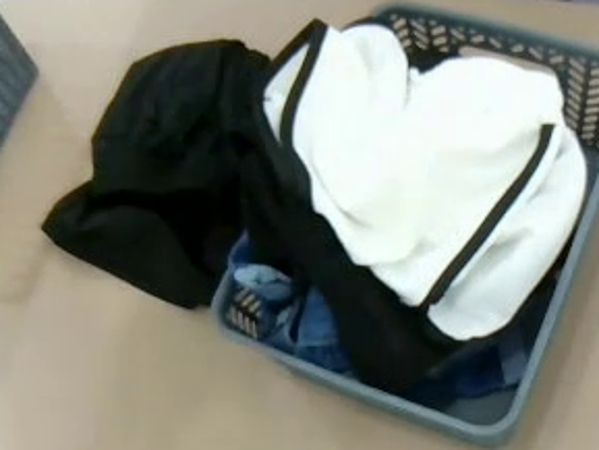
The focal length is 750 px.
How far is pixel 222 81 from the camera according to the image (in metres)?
0.723

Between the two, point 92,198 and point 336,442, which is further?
point 92,198

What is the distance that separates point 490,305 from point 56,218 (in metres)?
0.447

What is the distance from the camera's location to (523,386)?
1.426 feet

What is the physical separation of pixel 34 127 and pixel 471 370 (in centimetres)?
57.0

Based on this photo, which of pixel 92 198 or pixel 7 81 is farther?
pixel 7 81

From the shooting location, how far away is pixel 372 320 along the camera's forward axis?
1.517 feet

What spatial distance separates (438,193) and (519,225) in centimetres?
5.7

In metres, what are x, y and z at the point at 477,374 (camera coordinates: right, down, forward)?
(0.136, 0.114, 0.562)

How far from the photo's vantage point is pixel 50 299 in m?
0.727

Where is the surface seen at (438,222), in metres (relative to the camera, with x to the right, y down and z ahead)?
(0.088, -0.002, 0.479)

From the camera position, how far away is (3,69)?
32.35 inches

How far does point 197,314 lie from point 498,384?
272 millimetres

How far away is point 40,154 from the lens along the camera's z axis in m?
0.820

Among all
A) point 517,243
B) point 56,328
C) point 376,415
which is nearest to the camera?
point 517,243

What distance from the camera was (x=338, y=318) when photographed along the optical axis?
0.475 metres

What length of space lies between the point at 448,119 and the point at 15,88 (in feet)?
1.833

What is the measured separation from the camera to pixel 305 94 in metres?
0.503

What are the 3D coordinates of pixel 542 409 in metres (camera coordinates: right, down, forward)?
(0.184, 0.140, 0.544)

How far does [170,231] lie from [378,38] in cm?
26.9

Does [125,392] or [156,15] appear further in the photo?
[156,15]

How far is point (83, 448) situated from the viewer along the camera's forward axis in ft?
2.118

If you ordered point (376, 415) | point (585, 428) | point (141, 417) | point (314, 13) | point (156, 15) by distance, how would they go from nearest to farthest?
point (585, 428), point (376, 415), point (141, 417), point (314, 13), point (156, 15)
